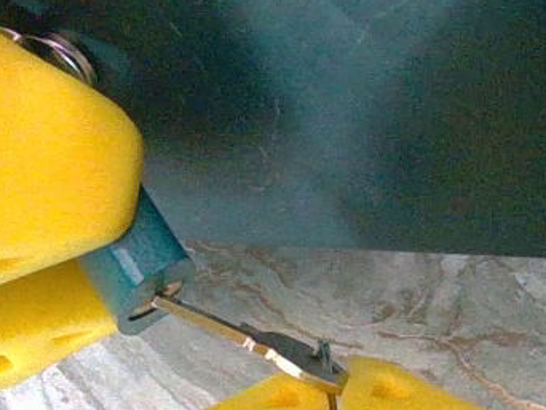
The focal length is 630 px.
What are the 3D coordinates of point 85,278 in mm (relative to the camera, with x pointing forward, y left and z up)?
(88, 25, -10)

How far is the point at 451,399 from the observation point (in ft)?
0.254

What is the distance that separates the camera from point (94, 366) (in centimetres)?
18.4

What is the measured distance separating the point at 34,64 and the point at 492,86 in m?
0.050

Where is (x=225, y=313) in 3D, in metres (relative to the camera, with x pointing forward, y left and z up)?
(0.164, 0.012, -0.028)

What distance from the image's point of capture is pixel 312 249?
15.6 centimetres

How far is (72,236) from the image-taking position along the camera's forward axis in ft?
0.231

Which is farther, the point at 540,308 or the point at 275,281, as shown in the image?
the point at 275,281

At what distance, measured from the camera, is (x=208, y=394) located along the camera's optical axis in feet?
0.510

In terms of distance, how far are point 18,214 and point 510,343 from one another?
9.1 cm

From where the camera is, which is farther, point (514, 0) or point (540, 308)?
point (540, 308)

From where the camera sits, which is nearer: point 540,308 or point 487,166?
point 487,166

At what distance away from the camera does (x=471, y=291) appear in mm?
126

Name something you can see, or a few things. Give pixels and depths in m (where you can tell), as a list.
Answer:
- key (246, 339)
- padlock (139, 264): 0.077 m
- blue painted box (451, 18)

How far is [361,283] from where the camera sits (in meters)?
0.143

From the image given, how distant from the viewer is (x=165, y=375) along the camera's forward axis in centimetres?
16.6

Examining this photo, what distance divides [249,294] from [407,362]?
0.158 feet

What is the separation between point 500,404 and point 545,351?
0.042ft
